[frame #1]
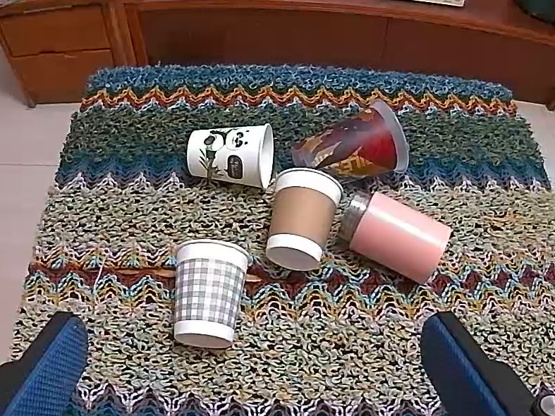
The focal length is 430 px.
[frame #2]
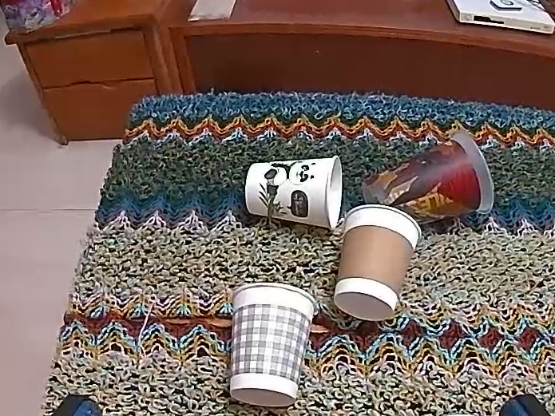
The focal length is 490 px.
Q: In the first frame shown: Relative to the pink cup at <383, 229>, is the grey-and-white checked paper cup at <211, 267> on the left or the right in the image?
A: left
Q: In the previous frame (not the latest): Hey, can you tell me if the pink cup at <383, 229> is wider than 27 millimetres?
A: yes
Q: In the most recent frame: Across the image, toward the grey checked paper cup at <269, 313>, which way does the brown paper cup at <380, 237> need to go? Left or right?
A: left
